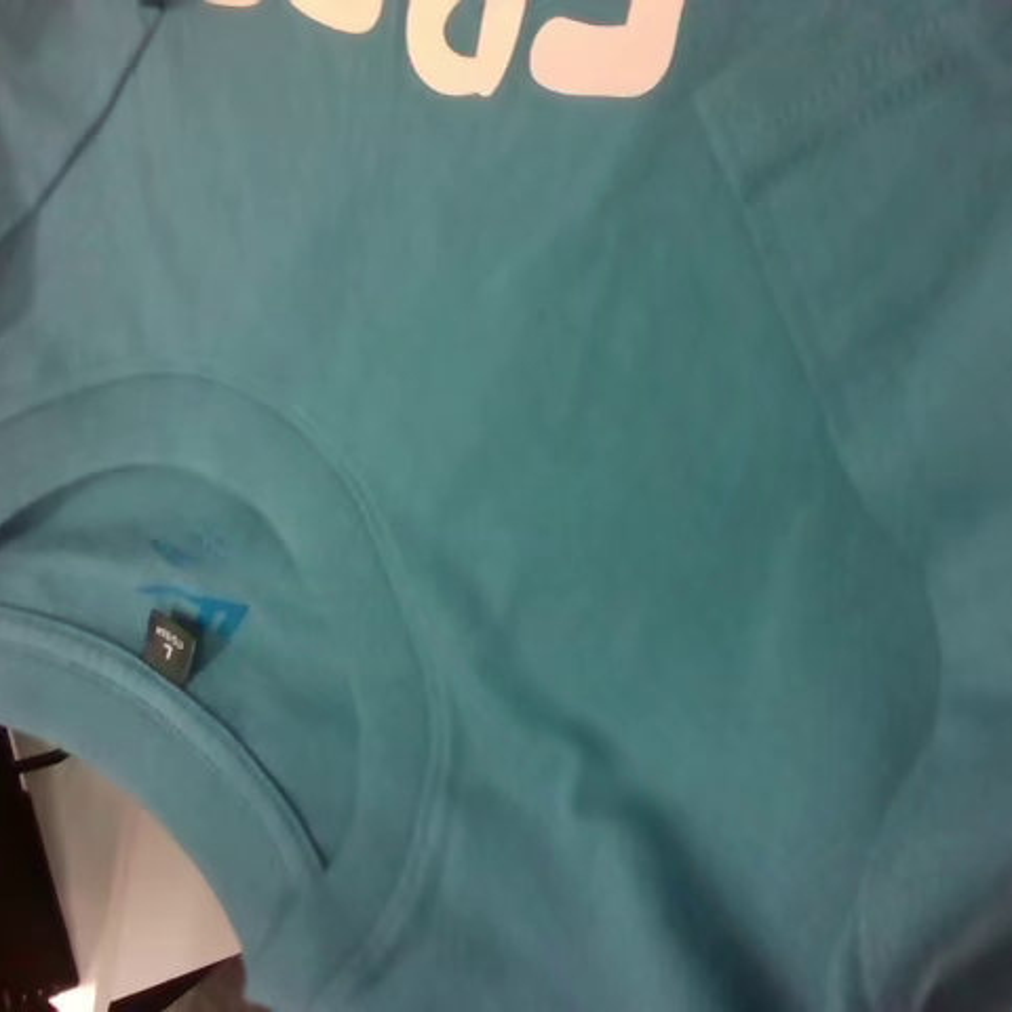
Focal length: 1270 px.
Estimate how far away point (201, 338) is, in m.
0.334
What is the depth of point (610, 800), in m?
0.260
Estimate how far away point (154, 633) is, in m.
0.352
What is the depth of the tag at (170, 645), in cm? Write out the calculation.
Physical span: about 1.6 cm
Edge pixels: (165, 675), (176, 617)
Span in pixels = sqrt((176 - 165)^2 + (675 - 617)^2) = 59 px
Depth = focal length * physical span / span in pixels = 1270 * 1.6 / 59 = 34.4 cm
